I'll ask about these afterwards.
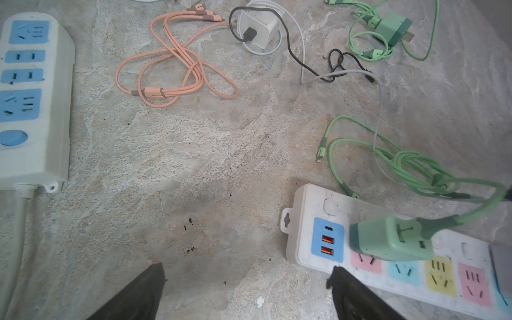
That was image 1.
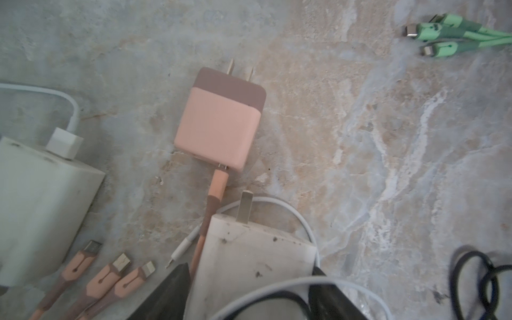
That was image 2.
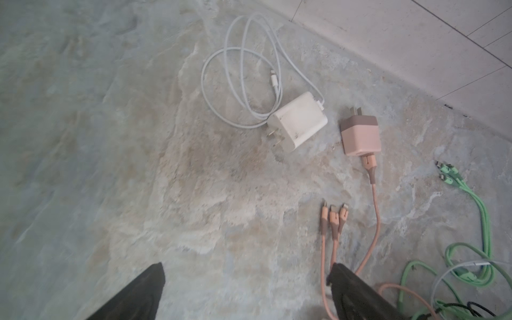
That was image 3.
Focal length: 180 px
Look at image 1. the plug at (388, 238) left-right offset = 112 mm right
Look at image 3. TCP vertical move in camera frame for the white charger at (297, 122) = up
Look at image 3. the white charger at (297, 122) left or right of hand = right
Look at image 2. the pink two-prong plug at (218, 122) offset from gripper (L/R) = 14 mm left
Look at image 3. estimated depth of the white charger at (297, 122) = 205 mm
